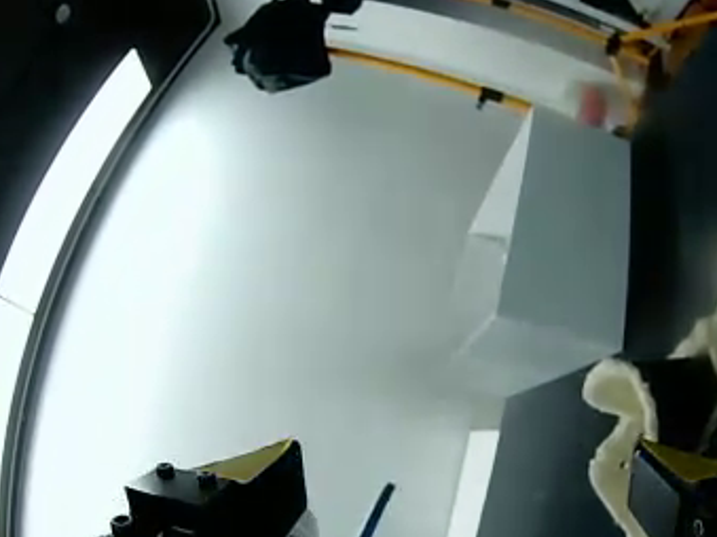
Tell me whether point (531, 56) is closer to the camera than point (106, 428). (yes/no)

no

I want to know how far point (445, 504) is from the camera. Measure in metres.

1.47 meters

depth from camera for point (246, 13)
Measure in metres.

2.29 meters

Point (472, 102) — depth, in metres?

1.92 meters

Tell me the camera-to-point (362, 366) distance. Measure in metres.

1.65 meters

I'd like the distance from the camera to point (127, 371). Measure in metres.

1.68 meters

